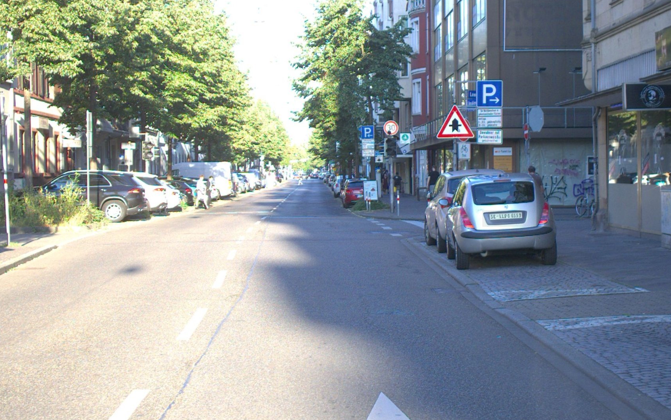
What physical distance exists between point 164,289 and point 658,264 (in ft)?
26.1

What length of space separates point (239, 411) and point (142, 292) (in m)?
9.01

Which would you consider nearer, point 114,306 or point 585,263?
point 114,306

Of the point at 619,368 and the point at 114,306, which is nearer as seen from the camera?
the point at 619,368

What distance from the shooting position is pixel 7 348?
40.1ft

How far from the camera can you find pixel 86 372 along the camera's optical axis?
35.0 feet

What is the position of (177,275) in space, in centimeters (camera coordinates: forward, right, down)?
(2080, -244, 100)

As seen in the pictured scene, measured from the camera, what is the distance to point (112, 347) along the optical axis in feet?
40.2

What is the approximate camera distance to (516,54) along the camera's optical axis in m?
51.7

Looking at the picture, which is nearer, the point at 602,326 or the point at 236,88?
the point at 602,326

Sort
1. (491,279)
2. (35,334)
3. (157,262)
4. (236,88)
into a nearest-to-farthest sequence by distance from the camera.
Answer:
(35,334) → (491,279) → (157,262) → (236,88)

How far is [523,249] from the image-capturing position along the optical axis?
21.7 meters

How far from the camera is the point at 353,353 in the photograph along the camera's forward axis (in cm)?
1185

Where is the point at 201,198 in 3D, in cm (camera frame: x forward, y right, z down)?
(6979, -692, -58)

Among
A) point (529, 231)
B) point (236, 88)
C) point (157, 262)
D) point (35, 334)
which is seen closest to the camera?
point (35, 334)

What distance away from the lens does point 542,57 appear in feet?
170

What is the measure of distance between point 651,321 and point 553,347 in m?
1.86

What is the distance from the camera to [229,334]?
13.3m

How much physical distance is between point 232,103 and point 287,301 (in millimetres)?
60704

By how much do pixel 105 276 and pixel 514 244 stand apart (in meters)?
6.51

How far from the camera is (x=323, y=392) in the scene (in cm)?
980

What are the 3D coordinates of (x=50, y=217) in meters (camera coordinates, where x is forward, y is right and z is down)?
(37.96, -8.03, 0.20)

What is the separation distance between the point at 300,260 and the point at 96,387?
587 inches
